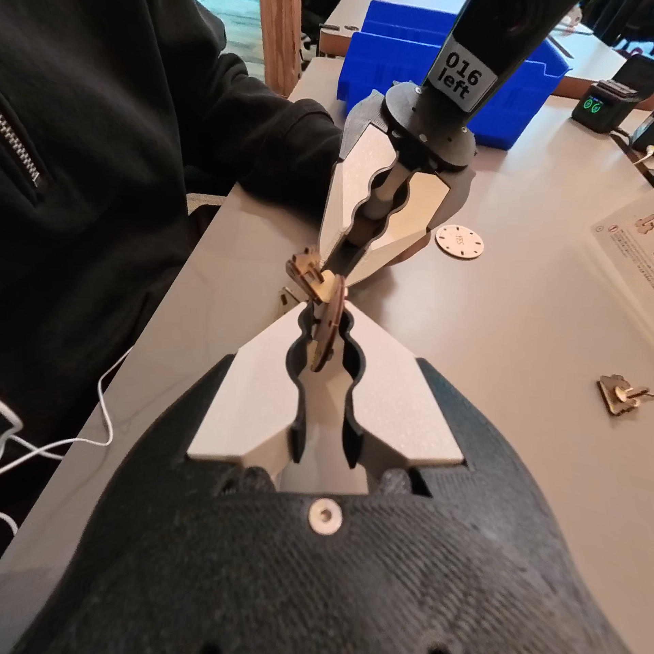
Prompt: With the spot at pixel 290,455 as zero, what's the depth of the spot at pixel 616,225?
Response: Approx. 22 cm.

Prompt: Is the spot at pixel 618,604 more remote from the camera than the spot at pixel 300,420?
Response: Yes.

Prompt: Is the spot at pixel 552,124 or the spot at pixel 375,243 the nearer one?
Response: The spot at pixel 375,243.

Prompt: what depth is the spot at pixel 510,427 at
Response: Approx. 20 cm.

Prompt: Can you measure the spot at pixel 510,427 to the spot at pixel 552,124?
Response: Approx. 61 cm.

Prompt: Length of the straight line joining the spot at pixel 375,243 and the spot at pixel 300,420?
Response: Approx. 11 cm.

